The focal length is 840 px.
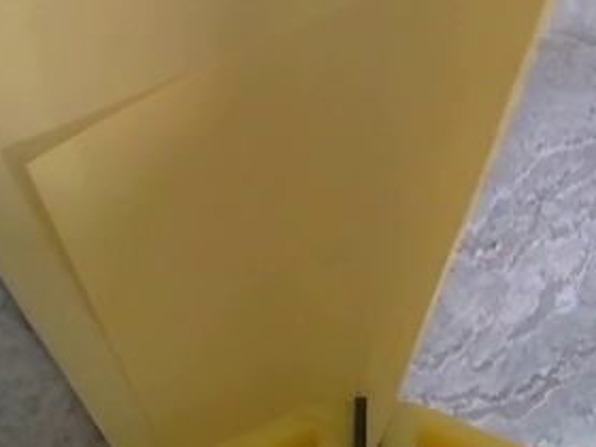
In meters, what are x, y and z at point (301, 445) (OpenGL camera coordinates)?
(0.000, -0.021, -0.082)

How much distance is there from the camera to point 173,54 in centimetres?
9.0

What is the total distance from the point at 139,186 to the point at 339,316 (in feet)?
0.104

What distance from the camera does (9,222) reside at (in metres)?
0.083

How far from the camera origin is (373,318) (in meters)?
0.110

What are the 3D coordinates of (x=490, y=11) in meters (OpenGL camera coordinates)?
(0.028, 0.031, -0.117)

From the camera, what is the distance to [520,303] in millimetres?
125

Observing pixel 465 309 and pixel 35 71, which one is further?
pixel 465 309

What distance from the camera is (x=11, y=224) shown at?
83 mm

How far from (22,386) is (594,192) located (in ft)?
0.300

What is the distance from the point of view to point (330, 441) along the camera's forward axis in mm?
81

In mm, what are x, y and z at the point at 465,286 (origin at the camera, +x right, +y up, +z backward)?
(24, -9, -119)

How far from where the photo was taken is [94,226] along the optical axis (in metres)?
0.087

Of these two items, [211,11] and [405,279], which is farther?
[405,279]

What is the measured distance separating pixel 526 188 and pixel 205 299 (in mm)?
55

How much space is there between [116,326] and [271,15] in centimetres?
3.9

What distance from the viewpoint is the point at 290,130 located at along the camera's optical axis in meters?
0.100

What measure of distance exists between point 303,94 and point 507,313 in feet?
0.158

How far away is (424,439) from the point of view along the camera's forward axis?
8.2 centimetres

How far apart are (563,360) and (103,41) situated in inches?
3.45

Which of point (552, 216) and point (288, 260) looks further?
point (552, 216)
